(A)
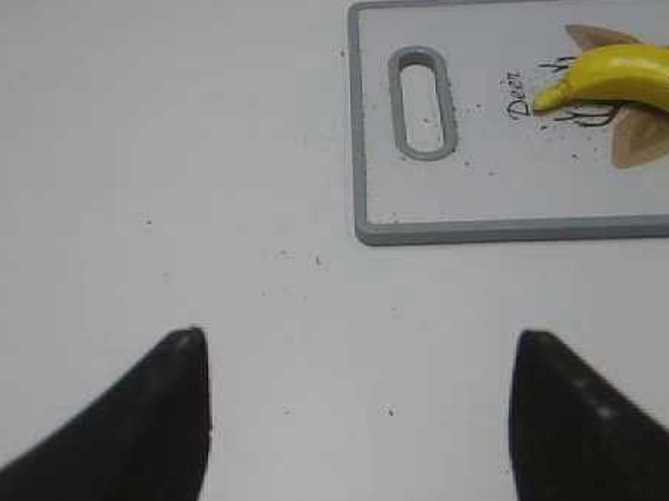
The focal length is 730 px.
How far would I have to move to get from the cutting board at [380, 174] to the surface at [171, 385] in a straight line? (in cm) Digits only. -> 36.0
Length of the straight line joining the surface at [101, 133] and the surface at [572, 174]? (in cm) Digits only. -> 30.5
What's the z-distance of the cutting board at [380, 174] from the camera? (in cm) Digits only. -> 44.9
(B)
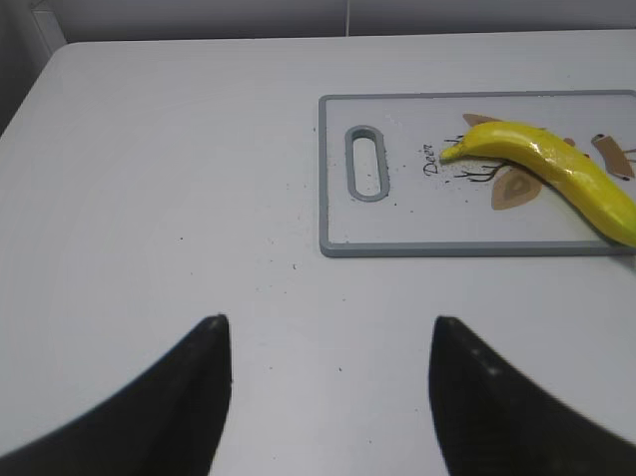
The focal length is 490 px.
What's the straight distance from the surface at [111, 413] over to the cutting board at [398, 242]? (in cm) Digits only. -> 36.2
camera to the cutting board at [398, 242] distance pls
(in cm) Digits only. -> 42.5
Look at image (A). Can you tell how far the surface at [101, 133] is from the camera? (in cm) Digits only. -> 48.9
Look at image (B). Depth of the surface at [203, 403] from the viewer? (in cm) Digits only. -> 10.6
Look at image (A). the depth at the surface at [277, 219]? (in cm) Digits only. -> 43.8
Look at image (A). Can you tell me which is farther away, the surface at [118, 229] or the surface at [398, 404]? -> surface at [118, 229]
